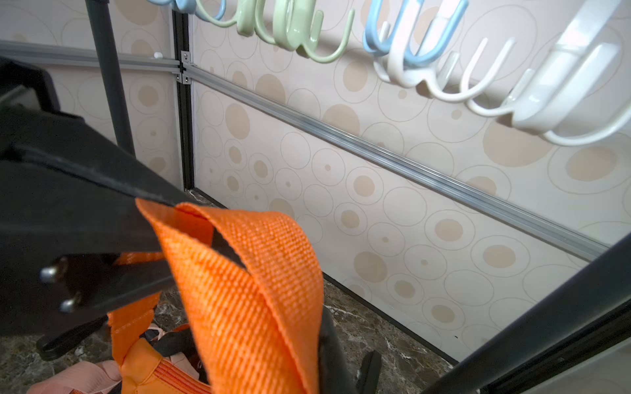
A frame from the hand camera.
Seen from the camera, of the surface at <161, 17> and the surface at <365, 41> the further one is the surface at <161, 17>.
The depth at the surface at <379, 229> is 61.9cm.
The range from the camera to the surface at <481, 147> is 43.9cm.
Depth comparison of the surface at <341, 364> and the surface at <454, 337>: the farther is the surface at <454, 337>.
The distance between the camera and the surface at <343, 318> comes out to 63.0cm.
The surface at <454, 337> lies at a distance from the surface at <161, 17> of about 118.2cm.
